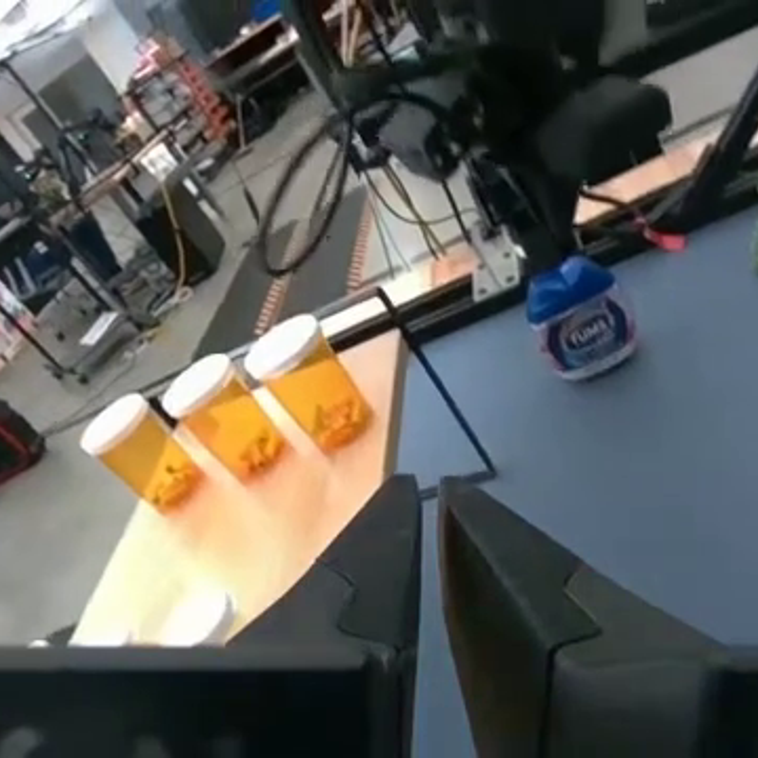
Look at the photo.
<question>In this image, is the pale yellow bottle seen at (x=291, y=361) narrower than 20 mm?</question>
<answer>no</answer>
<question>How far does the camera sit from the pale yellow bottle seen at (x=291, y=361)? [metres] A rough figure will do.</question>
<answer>0.36 m</answer>
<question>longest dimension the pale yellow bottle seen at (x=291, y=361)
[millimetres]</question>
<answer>75 mm</answer>
